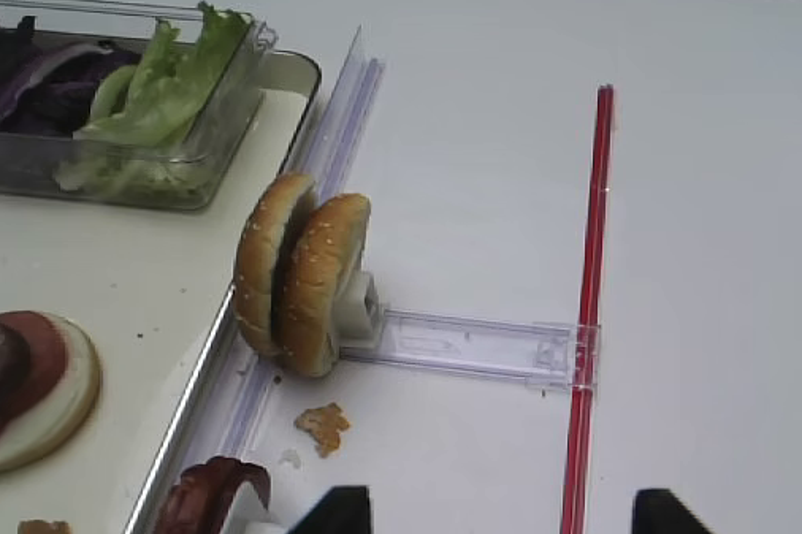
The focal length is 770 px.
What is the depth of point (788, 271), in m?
0.442
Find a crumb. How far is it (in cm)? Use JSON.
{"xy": [324, 427], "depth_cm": 37.6}
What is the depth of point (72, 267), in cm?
43.1
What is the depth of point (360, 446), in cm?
37.2
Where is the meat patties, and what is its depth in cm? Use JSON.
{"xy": [197, 533], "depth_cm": 28.5}
